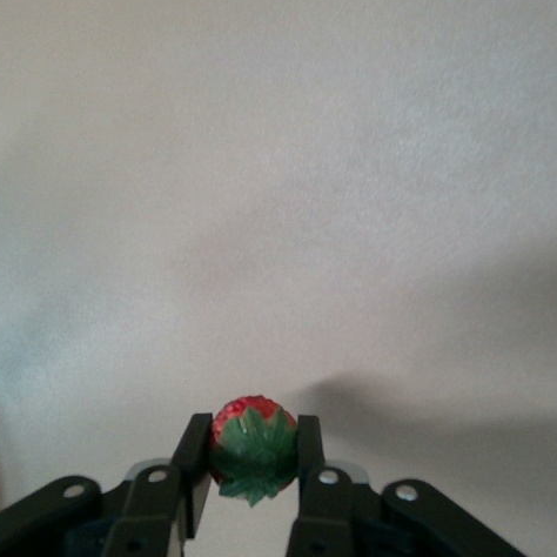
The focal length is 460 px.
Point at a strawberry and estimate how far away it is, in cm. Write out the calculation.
Position in the image: (254, 433)
Endpoints: (253, 396), (253, 505)
Span in the image = 505 - 396 = 109 px
Actual span: about 3.3 cm
Depth = focal length * actual span / span in the image = 460 * 3.3 / 109 = 13.9 cm
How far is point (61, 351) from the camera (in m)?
0.26
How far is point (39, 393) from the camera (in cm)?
28.0
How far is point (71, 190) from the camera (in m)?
0.24
